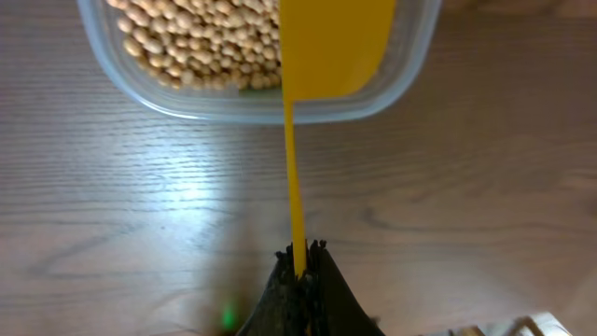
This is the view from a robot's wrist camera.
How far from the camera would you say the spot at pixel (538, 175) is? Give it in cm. 33.3
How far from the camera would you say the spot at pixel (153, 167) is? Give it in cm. 24.0
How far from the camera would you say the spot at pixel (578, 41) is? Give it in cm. 25.7
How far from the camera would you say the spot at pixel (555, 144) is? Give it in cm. 31.4
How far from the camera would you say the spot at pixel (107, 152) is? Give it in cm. 22.7
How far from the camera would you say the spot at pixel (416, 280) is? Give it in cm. 39.0
